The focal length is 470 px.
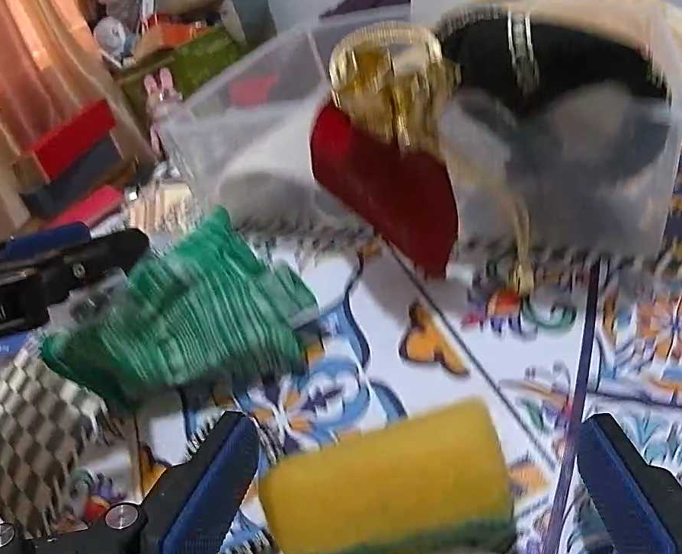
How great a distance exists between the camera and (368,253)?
8.88 inches

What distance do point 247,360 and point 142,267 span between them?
0.060m

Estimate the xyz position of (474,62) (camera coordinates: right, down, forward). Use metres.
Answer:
(0.039, -0.067, 0.131)

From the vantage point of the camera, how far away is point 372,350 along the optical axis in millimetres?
183

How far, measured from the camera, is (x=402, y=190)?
0.519 ft

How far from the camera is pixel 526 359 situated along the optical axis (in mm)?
156

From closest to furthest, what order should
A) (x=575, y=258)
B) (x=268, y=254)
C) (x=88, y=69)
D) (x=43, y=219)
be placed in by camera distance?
(x=575, y=258) < (x=268, y=254) < (x=43, y=219) < (x=88, y=69)

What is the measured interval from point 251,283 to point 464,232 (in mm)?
96

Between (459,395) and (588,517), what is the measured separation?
6.1 centimetres

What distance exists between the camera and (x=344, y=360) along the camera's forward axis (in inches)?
7.23

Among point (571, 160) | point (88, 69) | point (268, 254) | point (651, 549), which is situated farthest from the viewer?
point (88, 69)

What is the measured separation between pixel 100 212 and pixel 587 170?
94.3cm

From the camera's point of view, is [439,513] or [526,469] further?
[526,469]

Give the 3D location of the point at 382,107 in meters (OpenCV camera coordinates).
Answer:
(0.012, -0.054, 0.143)

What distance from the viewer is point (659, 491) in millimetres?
66

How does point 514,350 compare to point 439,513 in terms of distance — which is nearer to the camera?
point 439,513

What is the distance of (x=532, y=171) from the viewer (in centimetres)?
16.4

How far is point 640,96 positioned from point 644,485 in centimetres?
11.6

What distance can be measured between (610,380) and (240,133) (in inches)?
7.64

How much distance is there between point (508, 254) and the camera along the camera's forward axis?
0.195 meters

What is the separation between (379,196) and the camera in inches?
6.33

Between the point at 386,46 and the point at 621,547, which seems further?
the point at 386,46

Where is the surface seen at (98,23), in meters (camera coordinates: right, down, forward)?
(-1.089, -1.087, 1.629)
